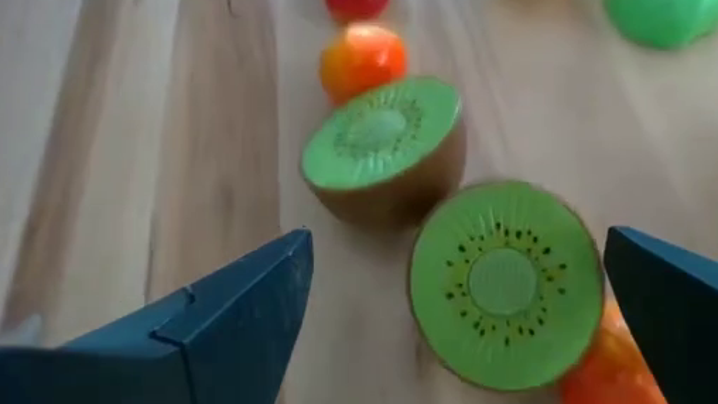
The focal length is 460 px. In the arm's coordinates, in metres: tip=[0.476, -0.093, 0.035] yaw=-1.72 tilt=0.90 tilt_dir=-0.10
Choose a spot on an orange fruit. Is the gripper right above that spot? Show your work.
Orange fruit: pixel (363, 58)
Where the gripper would land: (468, 248)
Error right in the image ≈ -0.032 m
Error up in the image ≈ 0.071 m
Image right, in the arm's axes = (cos(yaw), sin(yaw)) = (cos(-1.72), sin(-1.72)) = (-0.149, -0.989)
Image up, in the arm's axes = (-sin(yaw), cos(yaw)) = (0.989, -0.149)
Move = error right * image right + error up * image up = -0.032 * (-0.149, -0.989) + 0.071 * (0.989, -0.149) = (0.075, 0.021) m
Goal = tip + move = (0.476, -0.093) + (0.075, 0.021) = (0.551, -0.072) m
Length of the move = sqrt(0.075^2 + 0.021^2) = 0.078 m
Lined up (within 0.02 m)? 0.078 >= 0.02, so no
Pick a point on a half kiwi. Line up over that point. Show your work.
Half kiwi: pixel (505, 269)
Where the gripper would land: (468, 248)
Error right in the image ≈ 0.009 m
Error up in the image ≈ -0.005 m
Image right, in the arm's axes = (cos(yaw), sin(yaw)) = (cos(-1.72), sin(-1.72)) = (-0.149, -0.989)
Image up, in the arm's axes = (-sin(yaw), cos(yaw)) = (0.989, -0.149)
Move = error right * image right + error up * image up = 0.009 * (-0.149, -0.989) + (-0.005) * (0.989, -0.149) = (-0.006, -0.008) m
Goal = tip + move = (0.476, -0.093) + (-0.006, -0.008) = (0.470, -0.101) m
Length of the move = sqrt((-0.006)^2 + (-0.008)^2) = 0.010 m
Lined up to begin with (within 0.02 m)? 0.010 < 0.02, so yes
